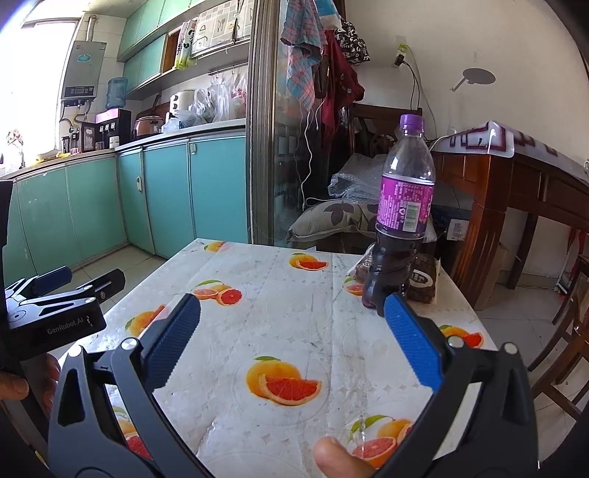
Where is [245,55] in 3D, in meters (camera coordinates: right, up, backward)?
(-0.295, 1.078, -1.063)

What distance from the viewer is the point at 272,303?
11.57 inches

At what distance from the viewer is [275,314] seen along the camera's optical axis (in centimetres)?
27.3

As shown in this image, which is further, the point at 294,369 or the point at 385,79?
the point at 385,79

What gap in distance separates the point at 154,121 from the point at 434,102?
181.1 cm

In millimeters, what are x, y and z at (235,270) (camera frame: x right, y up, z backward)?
(-98, -68, -368)

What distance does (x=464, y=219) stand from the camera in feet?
2.545

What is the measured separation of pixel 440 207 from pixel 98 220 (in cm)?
210.4

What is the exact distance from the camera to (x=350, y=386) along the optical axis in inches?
6.79

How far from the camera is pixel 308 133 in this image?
0.805m

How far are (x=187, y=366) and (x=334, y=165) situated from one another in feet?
3.456

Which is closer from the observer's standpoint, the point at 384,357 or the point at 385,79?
the point at 384,357

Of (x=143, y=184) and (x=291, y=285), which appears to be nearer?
(x=291, y=285)

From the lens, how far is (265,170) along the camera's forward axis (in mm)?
556

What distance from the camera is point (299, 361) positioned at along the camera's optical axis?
20.4 centimetres

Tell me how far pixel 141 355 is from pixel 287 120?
69.9 cm

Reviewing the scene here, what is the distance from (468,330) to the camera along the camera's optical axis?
218 mm
